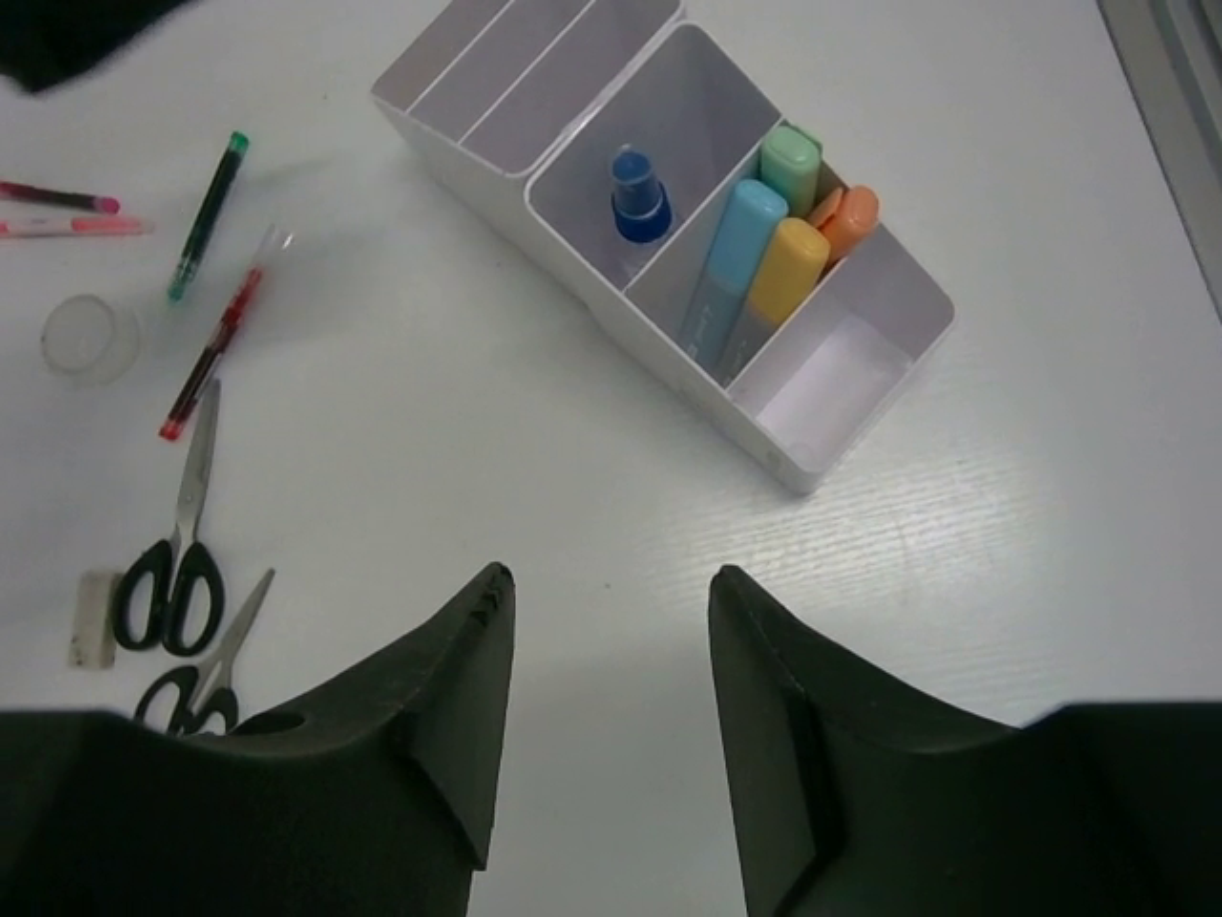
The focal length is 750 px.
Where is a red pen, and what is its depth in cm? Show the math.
Pixel: (277, 239)
Edges: (163, 438), (282, 231)
Apparent size = √((282 − 163)² + (438 − 231)²) = 239 px
Actual size ≈ 14.0 cm
Depth = focal length × actual size ÷ apparent size = 750 × 14.0 ÷ 239 = 43.9 cm
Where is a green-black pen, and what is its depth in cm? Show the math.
Pixel: (210, 211)
Edges: (174, 300), (241, 133)
Apparent size = √((241 − 174)² + (300 − 133)²) = 180 px
Actual size ≈ 11.1 cm
Depth = focal length × actual size ÷ apparent size = 750 × 11.1 ÷ 180 = 46.2 cm
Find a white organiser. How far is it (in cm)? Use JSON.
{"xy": [516, 96], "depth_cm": 31.1}
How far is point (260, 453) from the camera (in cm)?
42.3
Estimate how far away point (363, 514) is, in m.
0.406
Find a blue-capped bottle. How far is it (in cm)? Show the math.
Pixel: (642, 211)
Edges: (614, 217), (673, 210)
Apparent size = √((673 − 614)² + (217 − 210)²) = 59 px
Actual size ≈ 2.4 cm
Depth = focal length × actual size ÷ apparent size = 750 × 2.4 ÷ 59 = 30.5 cm
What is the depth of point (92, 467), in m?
0.440
